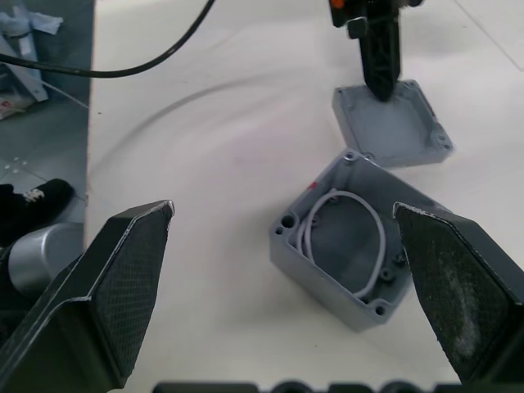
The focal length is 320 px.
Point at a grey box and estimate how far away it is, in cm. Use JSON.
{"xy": [397, 133], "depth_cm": 24.4}
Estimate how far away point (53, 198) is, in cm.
98.7
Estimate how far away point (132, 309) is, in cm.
7.2
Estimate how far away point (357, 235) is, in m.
0.20
